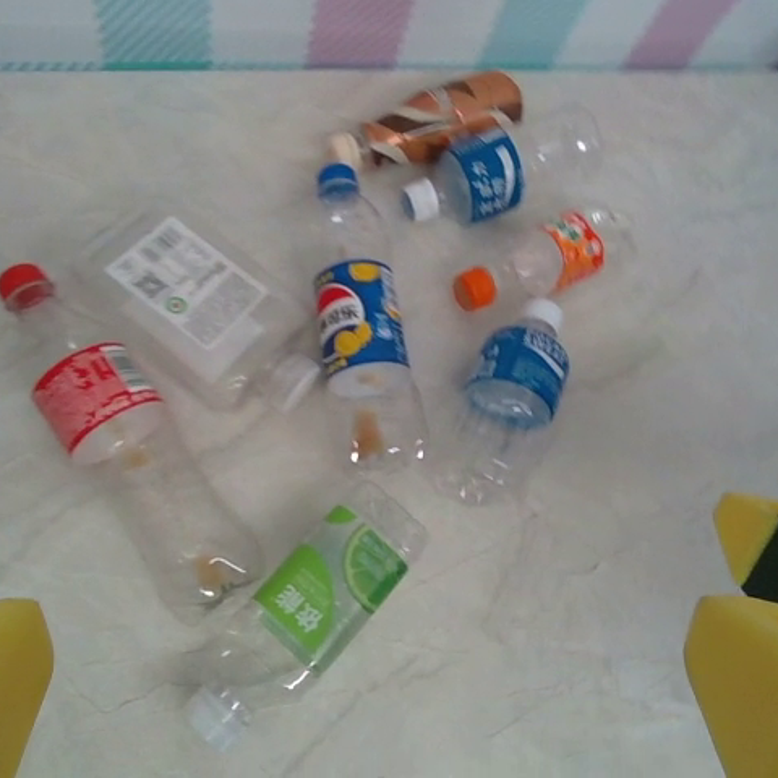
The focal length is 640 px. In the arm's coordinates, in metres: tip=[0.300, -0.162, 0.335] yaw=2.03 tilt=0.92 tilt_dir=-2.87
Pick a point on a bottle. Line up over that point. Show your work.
Bottle: pixel (276, 647)
Where the gripper would land: (241, 677)
Offset right in the picture ≈ 0.016 m
Offset up in the picture ≈ 0.013 m
Picture right, in the arm's axes = (cos(yaw), sin(yaw)) = (cos(2.03), sin(2.03)) = (-0.443, 0.896)
Picture up, in the arm's axes = (-sin(yaw), cos(yaw)) = (-0.896, -0.443)
Move = offset right * picture right + offset up * picture up = 0.016 * (-0.443, 0.896) + 0.013 * (-0.896, -0.443) = (-0.019, 0.009) m
Target = tip + move = (0.300, -0.162) + (-0.019, 0.009) = (0.281, -0.153) m
Distance to move = sqrt((-0.019)^2 + 0.009^2) = 0.021 m
Lined up already (within 0.02 m)? 0.021 >= 0.02, so no
